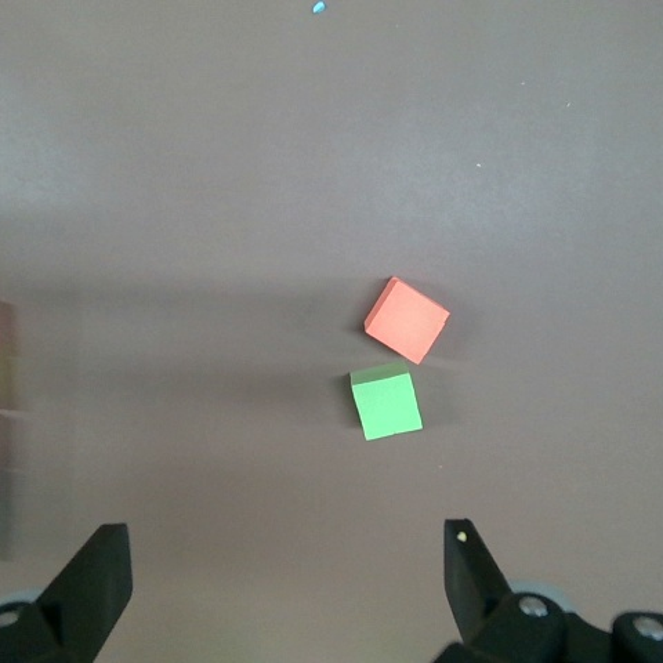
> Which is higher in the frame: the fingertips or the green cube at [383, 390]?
The green cube at [383, 390] is higher in the frame.
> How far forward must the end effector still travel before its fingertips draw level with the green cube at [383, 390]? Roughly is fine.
Around 0.36 m to go.
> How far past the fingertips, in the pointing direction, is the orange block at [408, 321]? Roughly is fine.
Approx. 0.36 m.
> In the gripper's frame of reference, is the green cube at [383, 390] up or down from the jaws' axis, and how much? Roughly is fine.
You'd move 0.04 m down.
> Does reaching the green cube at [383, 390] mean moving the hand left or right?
Confirmed: right.
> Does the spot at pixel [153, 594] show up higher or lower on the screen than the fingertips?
In the photo, the spot at pixel [153, 594] appears lower than the fingertips.
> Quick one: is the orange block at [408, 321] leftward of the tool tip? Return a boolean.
false
